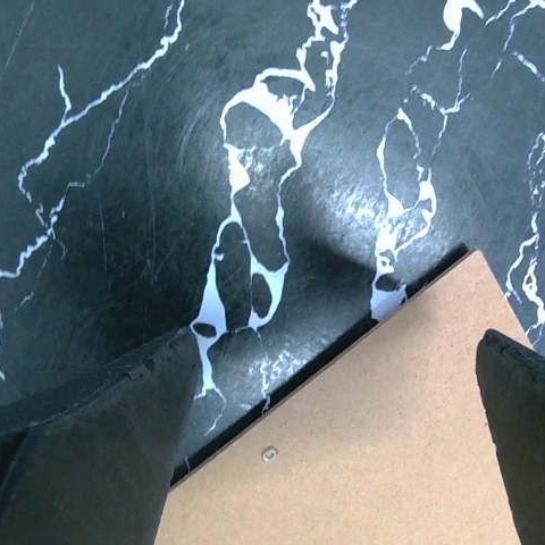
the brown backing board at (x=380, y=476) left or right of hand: right
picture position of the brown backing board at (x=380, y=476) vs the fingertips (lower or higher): lower
